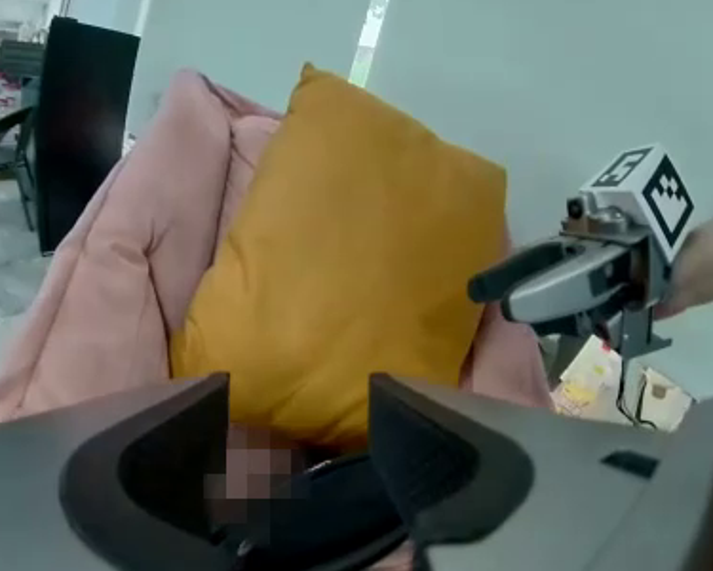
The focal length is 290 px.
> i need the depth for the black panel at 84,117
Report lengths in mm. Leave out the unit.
723
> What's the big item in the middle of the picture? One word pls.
Pillow
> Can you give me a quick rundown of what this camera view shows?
A mustard-yellow pillow rests against a soft pink padded seat, next to a pale wall. Gripper jaws frame the bottom of the view, and a second gripper with a marker cube reaches in from the right. A tall black panel stands in the background on the left.
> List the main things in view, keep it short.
Pillow, pink padded seat, two grippers, marker cube, black panel
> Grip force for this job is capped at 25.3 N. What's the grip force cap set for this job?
25.3 N
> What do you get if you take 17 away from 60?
Taking 17 away from 60 leaves 43.
